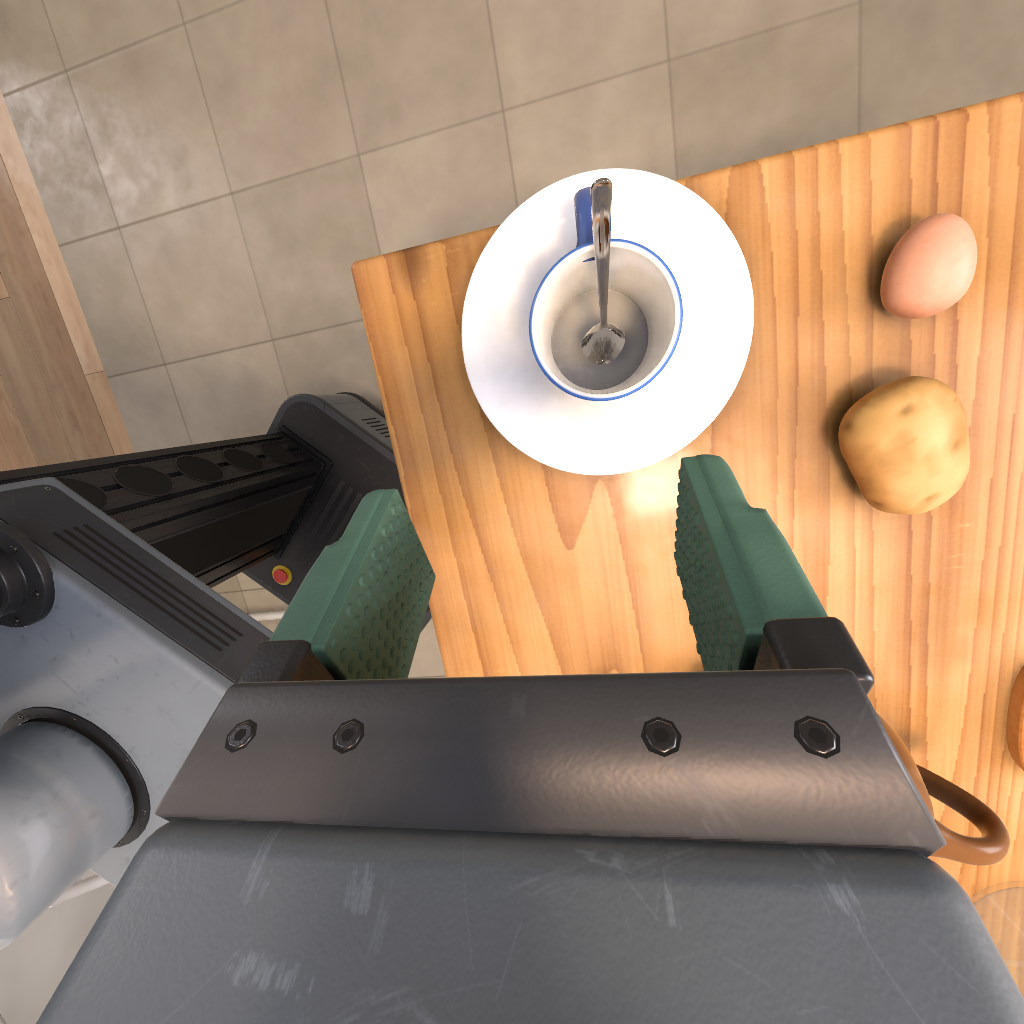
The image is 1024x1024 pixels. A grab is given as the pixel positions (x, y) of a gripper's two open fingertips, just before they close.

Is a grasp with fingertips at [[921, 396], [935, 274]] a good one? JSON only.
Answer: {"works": false, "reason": "finger_hits_object"}

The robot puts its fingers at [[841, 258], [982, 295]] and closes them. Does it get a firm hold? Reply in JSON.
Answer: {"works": true}

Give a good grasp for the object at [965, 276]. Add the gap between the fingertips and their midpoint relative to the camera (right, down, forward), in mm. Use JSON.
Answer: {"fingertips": [[906, 202], [923, 339]], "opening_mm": 83, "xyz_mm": [254, -151, 283]}

